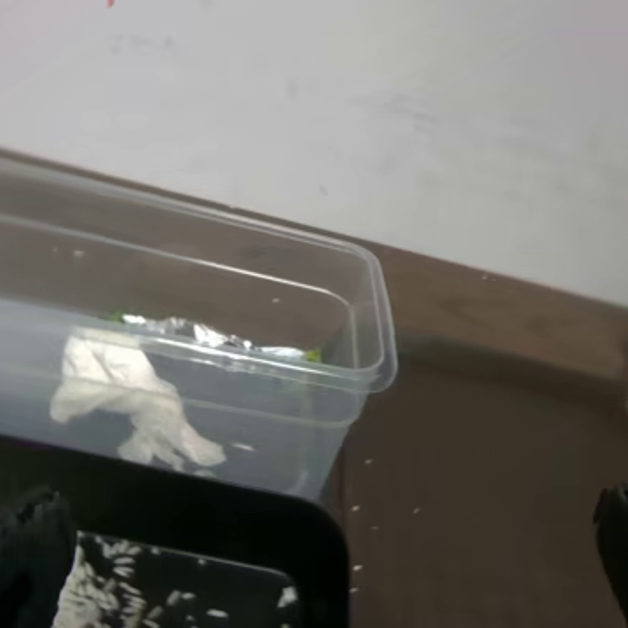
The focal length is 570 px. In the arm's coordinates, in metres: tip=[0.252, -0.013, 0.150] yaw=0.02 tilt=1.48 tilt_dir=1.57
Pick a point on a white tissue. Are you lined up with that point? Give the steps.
White tissue: at (112, 382)
Going straight down, the gripper lands: below the picture
Gap right in the picture ≈ -0.069 m
Gap up in the picture ≈ 0.120 m
Picture right, in the arm's axes = (cos(yaw), sin(yaw)) = (cos(0.02), sin(0.02)) = (1.000, 0.020)
Picture up, in the arm's axes = (-sin(yaw), cos(yaw)) = (-0.020, 1.000)
Move = gap right × picture right + gap up × picture up = -0.069 × (1.000, 0.020) + 0.120 × (-0.020, 1.000) = (-0.071, 0.119) m
New position = tip + move = (0.252, -0.013) + (-0.071, 0.119) = (0.181, 0.106) m
Length of the move = √((-0.071)² + 0.119²) = 0.139 m
Lined up (within 0.02 m)? 0.139 ≥ 0.02, so no
